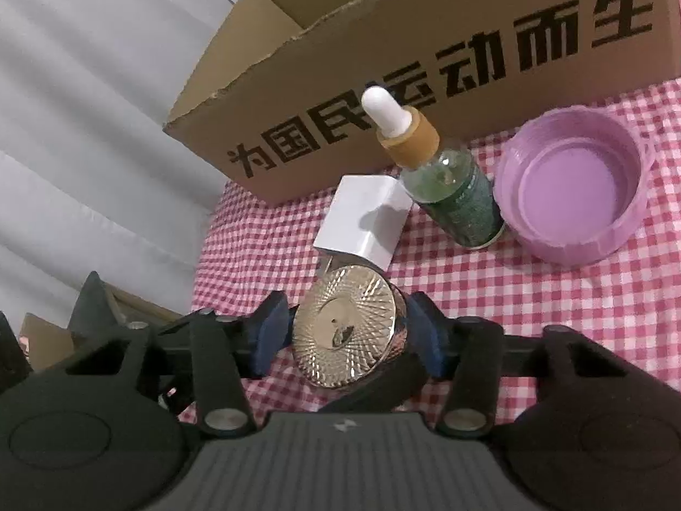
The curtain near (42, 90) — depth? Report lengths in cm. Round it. 87 centimetres or so.
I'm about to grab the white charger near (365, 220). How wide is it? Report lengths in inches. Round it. Something like 2 inches.
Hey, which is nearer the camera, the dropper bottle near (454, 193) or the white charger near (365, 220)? Should be the dropper bottle.
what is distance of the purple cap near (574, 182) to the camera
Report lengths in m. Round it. Roughly 0.17 metres.
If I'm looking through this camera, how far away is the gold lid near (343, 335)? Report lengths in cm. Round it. About 15 centimetres.
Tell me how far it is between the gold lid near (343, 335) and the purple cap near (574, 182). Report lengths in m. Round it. Looks like 0.13 metres.
